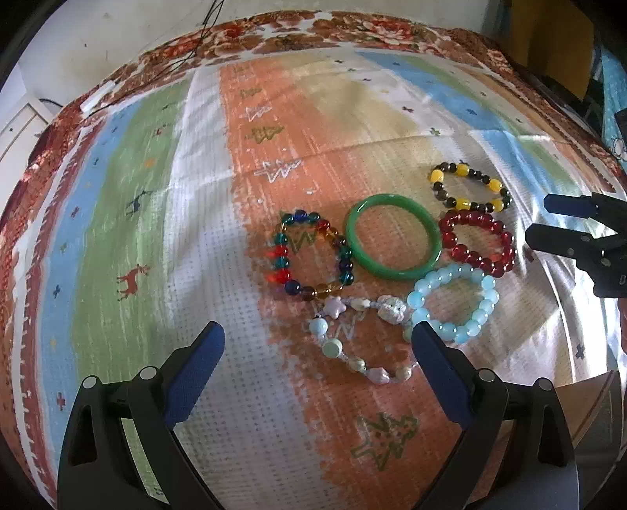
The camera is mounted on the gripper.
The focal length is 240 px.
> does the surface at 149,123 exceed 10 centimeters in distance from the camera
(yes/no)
yes
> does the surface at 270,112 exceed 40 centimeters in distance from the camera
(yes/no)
no
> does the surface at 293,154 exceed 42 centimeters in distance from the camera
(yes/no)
no
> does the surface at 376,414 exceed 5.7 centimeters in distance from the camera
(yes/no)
yes
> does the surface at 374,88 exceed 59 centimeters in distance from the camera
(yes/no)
no
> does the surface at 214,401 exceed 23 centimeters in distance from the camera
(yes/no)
no
